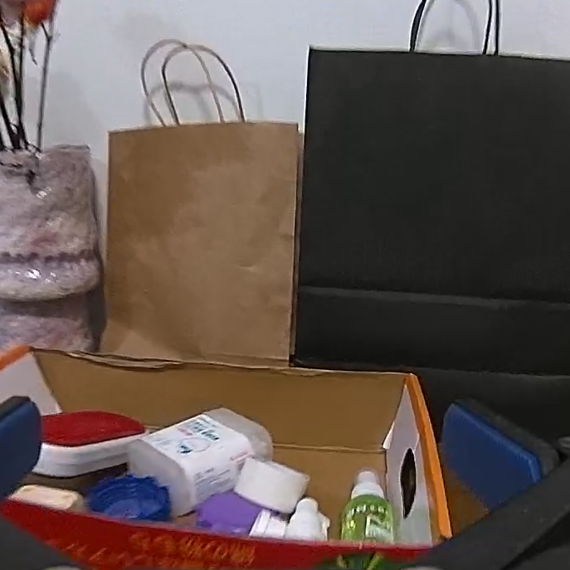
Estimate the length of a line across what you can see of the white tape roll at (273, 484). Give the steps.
True size: about 4.2 cm
Edges: (240, 473), (302, 498)
Apparent size = sqrt((302 - 240)^2 + (498 - 473)^2) = 67 px
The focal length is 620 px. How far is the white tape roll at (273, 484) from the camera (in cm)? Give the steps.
Distance = focal length * true size / apparent size = 620 * 4.2 / 67 = 38.9 cm
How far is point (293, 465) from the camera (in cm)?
45.7
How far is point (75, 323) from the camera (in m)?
0.62
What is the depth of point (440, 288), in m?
0.48
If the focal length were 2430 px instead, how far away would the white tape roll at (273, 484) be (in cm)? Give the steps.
Distance = focal length * true size / apparent size = 2430 * 4.2 / 67 = 152.3 cm
